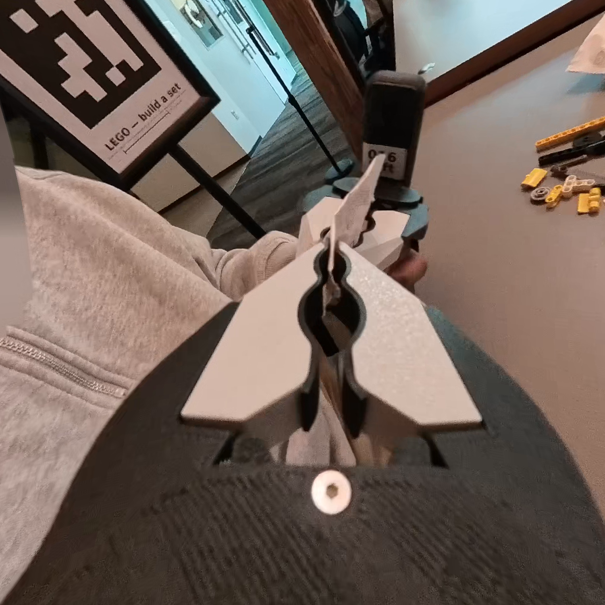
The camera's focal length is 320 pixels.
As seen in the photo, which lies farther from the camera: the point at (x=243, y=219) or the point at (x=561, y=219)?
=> the point at (x=243, y=219)
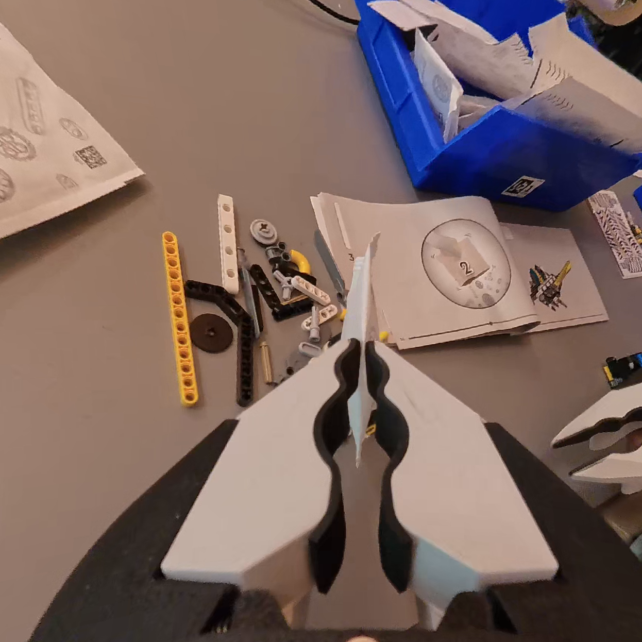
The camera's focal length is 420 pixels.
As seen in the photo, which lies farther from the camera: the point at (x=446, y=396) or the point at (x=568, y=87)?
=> the point at (x=568, y=87)
